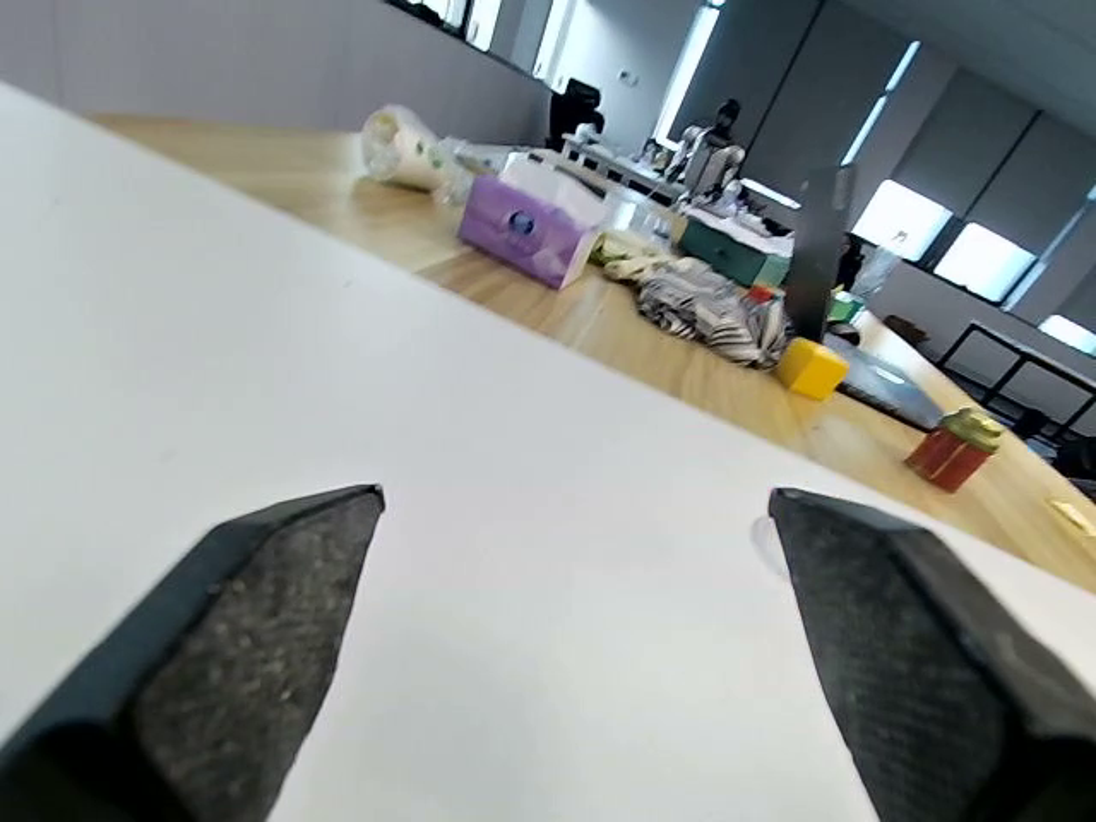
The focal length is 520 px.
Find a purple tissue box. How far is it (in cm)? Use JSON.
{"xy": [516, 226], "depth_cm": 53.9}
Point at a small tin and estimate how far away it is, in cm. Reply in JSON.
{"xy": [964, 440], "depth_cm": 48.7}
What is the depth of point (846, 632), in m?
0.073
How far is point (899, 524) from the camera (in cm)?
6.9
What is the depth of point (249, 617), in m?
0.061
